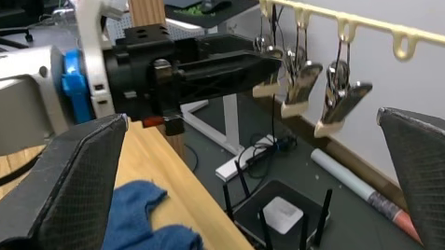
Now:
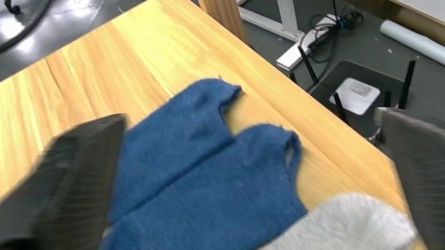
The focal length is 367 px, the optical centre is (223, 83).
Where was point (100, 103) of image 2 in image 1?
hidden
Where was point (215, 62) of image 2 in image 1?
[152, 167]
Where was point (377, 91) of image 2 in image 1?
[301, 213]
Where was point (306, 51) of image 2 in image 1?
[242, 166]
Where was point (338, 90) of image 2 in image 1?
[265, 207]
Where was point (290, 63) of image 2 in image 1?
[227, 175]
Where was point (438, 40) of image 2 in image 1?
[358, 174]
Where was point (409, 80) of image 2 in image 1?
[326, 207]
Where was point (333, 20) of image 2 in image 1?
[271, 141]
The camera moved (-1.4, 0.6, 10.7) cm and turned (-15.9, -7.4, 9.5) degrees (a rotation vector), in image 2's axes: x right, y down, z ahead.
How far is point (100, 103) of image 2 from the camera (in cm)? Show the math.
Same point in image 1: hidden, so can't triangulate
Depth by eye ≈ 40.7 cm
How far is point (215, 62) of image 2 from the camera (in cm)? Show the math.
Same point in image 1: (152, 167)
Lens distortion: small
Without the rotation = (152, 167) rotated by (15.9, 7.4, -9.5) degrees = (207, 70)
Disparity in x = 207 - 215 = -8 px, too small to triangulate
Depth by eye ≈ 40.4 cm
